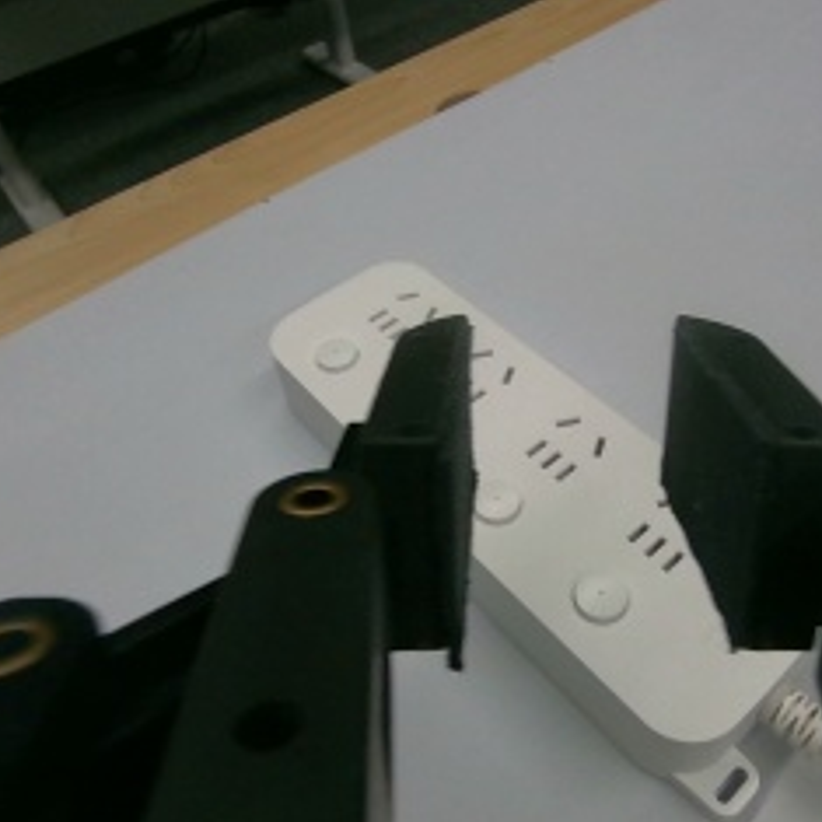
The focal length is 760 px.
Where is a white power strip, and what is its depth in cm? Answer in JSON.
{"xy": [585, 578], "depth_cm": 20.6}
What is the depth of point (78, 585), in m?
0.25
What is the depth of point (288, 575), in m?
0.07
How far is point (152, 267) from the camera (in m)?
0.35
